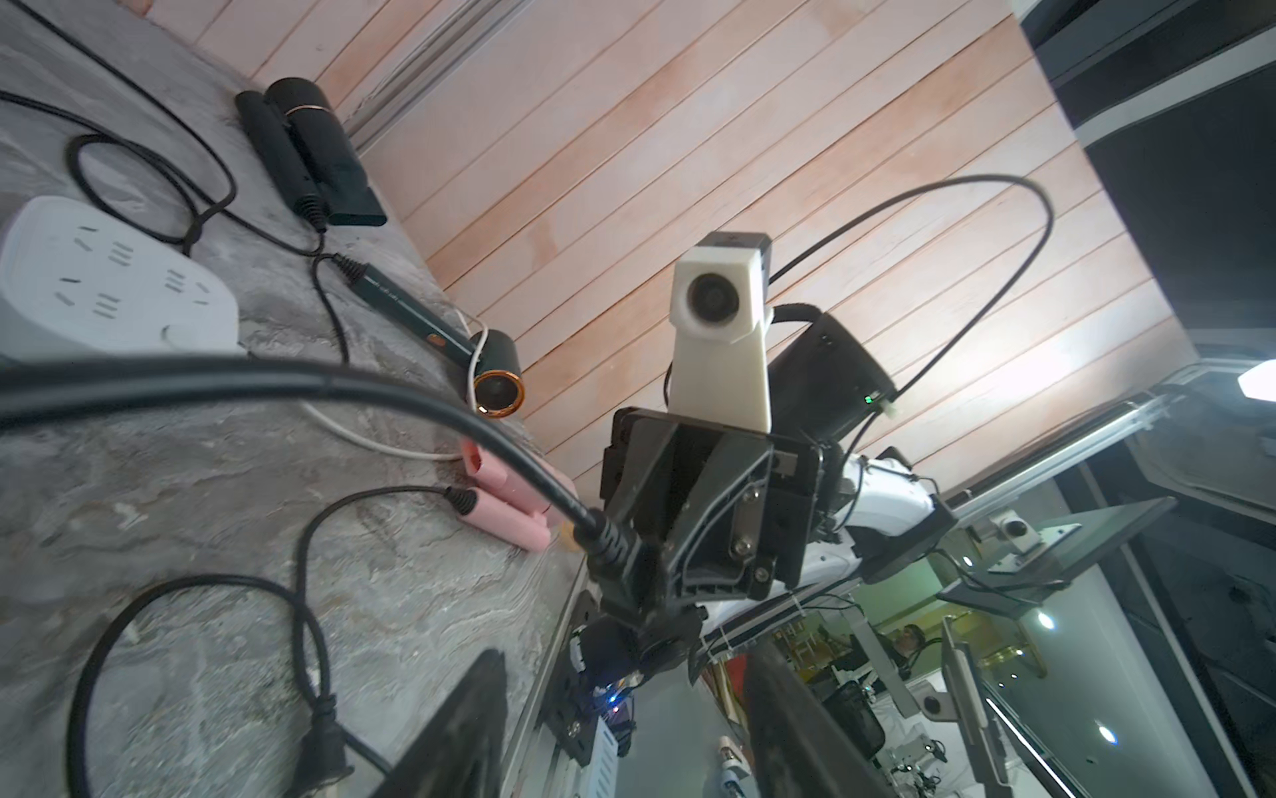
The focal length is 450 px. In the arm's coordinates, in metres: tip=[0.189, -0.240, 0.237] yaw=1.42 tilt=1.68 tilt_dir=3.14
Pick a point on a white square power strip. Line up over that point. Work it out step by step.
White square power strip: at (100, 292)
Where the gripper would land: below the picture
Gap right in the picture ≈ -0.212 m
Gap up in the picture ≈ 0.159 m
Picture right, in the arm's axes = (cos(yaw), sin(yaw)) = (cos(1.42), sin(1.42)) = (0.150, 0.989)
Picture up, in the arm's axes = (-sin(yaw), cos(yaw)) = (-0.989, 0.150)
Move = gap right × picture right + gap up × picture up = -0.212 × (0.150, 0.989) + 0.159 × (-0.989, 0.150) = (-0.189, -0.186) m
Goal = tip + move = (0.189, -0.240) + (-0.189, -0.186) = (0.000, -0.426) m
Distance to move = √((-0.189)² + (-0.186)²) = 0.265 m
Lined up before moving (within 0.02 m)? 0.265 ≥ 0.02, so no
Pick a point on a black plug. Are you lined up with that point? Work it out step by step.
Black plug: at (321, 763)
Where the gripper would land: below the picture
Gap right in the picture ≈ 0.026 m
Gap up in the picture ≈ 0.086 m
Picture right, in the arm's axes = (cos(yaw), sin(yaw)) = (cos(1.42), sin(1.42)) = (0.150, 0.989)
Picture up, in the arm's axes = (-sin(yaw), cos(yaw)) = (-0.989, 0.150)
Move = gap right × picture right + gap up × picture up = 0.026 × (0.150, 0.989) + 0.086 × (-0.989, 0.150) = (-0.081, 0.039) m
Goal = tip + move = (0.189, -0.240) + (-0.081, 0.039) = (0.108, -0.201) m
Distance to move = √((-0.081)² + 0.039²) = 0.090 m
Lined up (within 0.02 m)? 0.090 ≥ 0.02, so no
